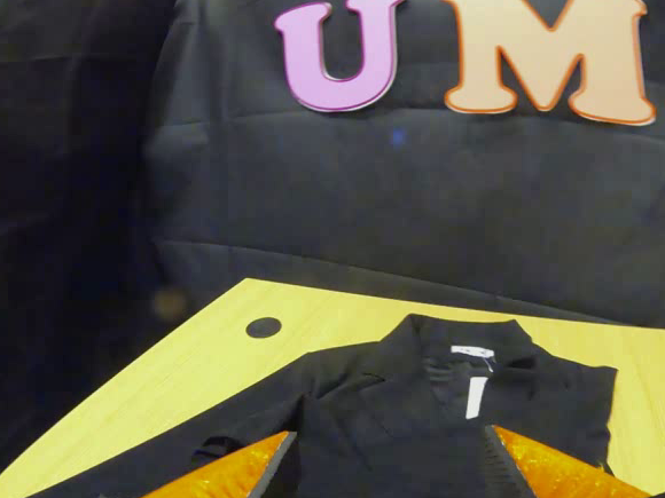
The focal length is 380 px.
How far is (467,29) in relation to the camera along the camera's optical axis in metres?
0.528

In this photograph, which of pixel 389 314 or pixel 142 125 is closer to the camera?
pixel 389 314

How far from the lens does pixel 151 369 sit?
0.420 m

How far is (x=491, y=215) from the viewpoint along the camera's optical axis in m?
0.617

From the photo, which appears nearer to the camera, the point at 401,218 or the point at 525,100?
the point at 525,100

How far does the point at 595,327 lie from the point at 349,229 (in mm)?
504

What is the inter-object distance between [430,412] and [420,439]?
1.51 inches

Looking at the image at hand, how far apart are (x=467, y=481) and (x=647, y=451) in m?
0.186

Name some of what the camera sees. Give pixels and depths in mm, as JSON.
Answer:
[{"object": "black buttoned garment", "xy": [405, 456], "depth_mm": 256}]

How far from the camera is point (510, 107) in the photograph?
0.546 meters

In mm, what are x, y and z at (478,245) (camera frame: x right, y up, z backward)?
(260, 13, -641)

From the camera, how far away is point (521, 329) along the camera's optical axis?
41.5 centimetres

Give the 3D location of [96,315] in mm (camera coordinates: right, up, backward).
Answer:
(-590, -153, -788)

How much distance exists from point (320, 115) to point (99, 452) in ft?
2.331

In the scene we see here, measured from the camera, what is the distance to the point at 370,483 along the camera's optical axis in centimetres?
22.4

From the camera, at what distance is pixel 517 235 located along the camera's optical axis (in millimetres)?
598

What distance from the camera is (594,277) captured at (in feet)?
1.750

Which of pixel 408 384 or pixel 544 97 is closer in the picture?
pixel 408 384
